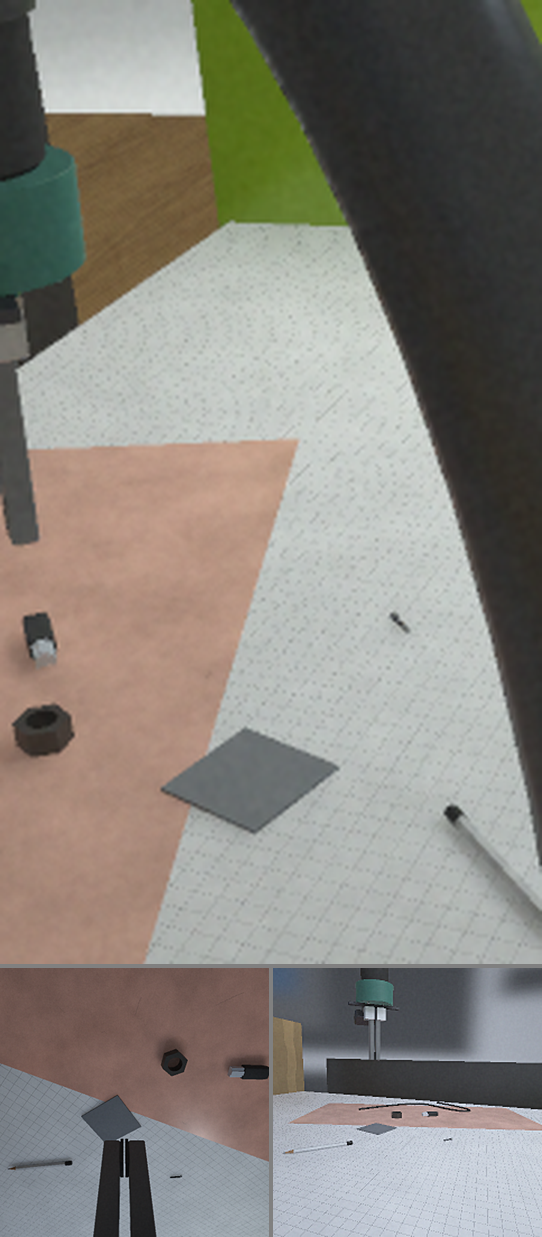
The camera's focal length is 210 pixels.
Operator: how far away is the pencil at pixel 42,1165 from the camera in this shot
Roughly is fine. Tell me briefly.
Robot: Close to 0.32 metres.
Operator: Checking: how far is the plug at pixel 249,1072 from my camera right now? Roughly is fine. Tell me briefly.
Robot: It's 0.26 metres away.
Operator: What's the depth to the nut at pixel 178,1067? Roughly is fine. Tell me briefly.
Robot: Roughly 0.26 metres from the viewpoint.
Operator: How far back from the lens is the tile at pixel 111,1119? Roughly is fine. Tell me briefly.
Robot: Estimated at 0.29 metres.
